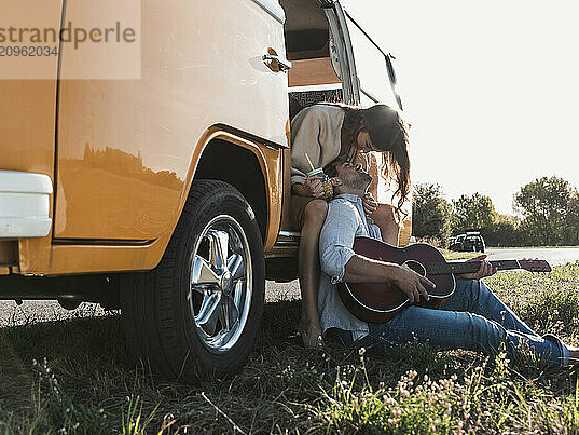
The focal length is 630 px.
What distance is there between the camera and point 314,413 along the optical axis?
2.21 meters

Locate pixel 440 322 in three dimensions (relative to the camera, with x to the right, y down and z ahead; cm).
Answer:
(77, 53, 316)

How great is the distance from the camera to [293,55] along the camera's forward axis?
5789 millimetres

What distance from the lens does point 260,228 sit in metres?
3.30

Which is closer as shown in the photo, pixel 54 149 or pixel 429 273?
pixel 54 149

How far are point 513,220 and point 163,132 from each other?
6906 centimetres

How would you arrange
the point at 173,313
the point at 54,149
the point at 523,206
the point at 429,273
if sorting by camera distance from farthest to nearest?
the point at 523,206 > the point at 429,273 > the point at 173,313 > the point at 54,149

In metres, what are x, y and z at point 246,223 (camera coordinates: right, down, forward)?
(-0.20, 0.03, 2.90)

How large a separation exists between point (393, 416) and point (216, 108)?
1370mm

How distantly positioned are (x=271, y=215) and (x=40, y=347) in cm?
140

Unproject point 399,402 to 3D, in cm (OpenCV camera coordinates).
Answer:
(37, 62, 212)

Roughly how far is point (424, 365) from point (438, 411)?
94 cm

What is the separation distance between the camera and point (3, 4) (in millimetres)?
1888

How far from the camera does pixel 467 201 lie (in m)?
67.4

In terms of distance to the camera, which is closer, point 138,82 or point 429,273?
point 138,82

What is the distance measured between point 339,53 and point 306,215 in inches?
72.5

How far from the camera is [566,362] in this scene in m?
2.93

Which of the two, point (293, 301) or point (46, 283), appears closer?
point (46, 283)

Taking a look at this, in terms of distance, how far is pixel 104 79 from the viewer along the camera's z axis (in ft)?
6.67

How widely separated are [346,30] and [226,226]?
2.65 m

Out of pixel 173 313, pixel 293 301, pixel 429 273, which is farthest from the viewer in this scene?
pixel 293 301

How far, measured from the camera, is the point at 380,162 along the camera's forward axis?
484 cm

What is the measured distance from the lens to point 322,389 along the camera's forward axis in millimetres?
2293
